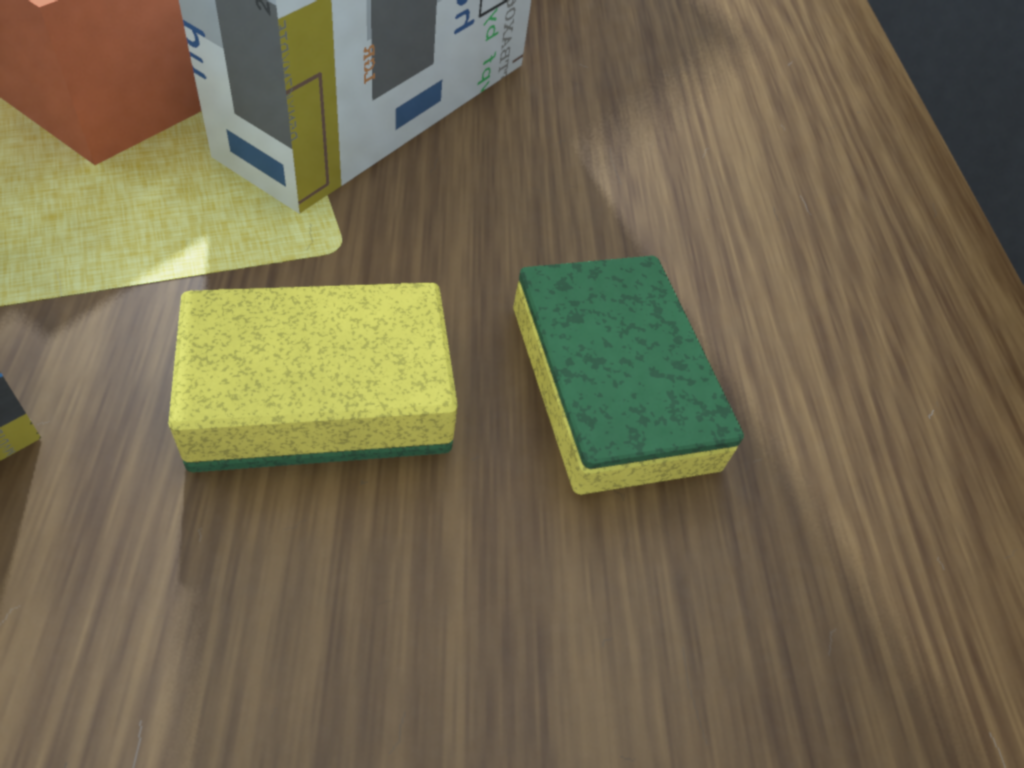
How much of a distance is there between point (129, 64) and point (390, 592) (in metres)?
0.261

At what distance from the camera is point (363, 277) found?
34.9 cm

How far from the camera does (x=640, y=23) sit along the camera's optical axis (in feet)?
1.669

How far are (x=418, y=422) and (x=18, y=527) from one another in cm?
13.4

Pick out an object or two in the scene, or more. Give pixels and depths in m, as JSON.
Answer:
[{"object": "sponge", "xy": [622, 374], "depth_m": 0.302}]

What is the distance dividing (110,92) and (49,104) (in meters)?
0.030

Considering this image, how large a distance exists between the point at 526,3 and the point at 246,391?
10.88 inches

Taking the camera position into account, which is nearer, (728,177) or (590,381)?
(590,381)

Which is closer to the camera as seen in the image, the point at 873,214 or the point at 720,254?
the point at 720,254

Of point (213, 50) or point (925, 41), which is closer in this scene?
point (213, 50)

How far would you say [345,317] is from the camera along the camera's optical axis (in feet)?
0.969

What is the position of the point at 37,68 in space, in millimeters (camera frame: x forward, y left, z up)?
(344, 202, 135)

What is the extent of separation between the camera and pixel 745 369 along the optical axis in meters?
0.345

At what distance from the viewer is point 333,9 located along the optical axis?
0.313 meters

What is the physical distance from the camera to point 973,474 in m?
0.326

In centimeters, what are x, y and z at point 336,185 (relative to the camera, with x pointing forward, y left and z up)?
(37.7, 8.2, 9.3)

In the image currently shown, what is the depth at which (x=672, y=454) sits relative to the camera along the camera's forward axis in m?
0.287

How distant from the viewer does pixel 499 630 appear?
26.3 cm
